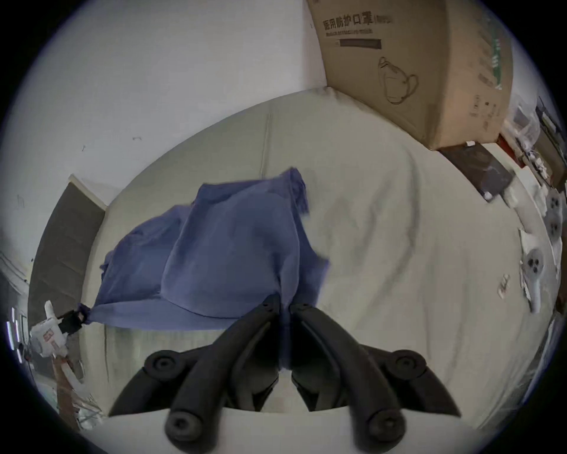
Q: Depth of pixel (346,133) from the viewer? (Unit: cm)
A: 32.6
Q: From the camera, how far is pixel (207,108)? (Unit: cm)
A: 56.7
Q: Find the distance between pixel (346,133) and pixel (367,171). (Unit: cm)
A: 13.8
